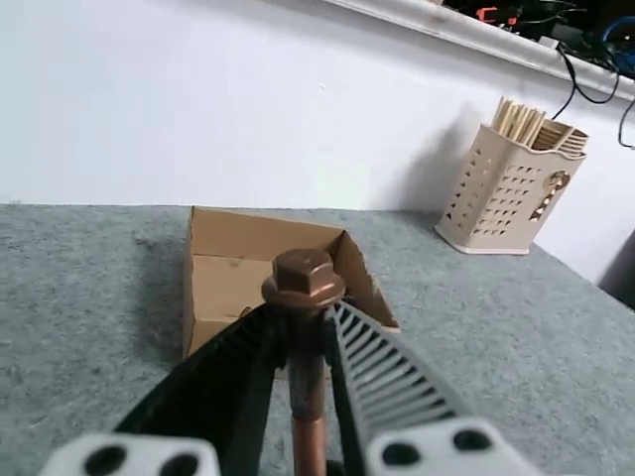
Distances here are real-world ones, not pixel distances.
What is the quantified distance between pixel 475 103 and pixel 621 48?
0.342m

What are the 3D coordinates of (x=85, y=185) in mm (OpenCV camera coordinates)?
(-227, -50, 441)

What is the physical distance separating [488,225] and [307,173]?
0.252m

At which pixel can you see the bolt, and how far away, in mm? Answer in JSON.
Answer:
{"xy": [304, 280], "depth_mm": 106}

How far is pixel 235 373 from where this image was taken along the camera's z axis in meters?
0.096

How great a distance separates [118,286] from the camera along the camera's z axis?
363mm

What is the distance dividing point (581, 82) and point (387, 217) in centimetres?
34.9

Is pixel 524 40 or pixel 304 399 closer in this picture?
pixel 304 399

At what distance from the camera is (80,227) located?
16.29 inches

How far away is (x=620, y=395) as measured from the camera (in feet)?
1.385

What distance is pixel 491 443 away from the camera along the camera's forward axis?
0.240 ft

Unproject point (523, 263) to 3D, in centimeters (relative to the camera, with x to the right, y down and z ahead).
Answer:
(28.8, 3.7, 62.6)

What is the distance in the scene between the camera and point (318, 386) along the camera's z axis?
12.3 centimetres

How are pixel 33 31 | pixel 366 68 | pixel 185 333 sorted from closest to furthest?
pixel 185 333
pixel 33 31
pixel 366 68

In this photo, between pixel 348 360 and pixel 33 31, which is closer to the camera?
pixel 348 360

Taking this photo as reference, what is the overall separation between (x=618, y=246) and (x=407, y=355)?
3.810 feet

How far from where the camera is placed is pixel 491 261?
60.4 centimetres

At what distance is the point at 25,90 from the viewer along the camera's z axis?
37.3 centimetres
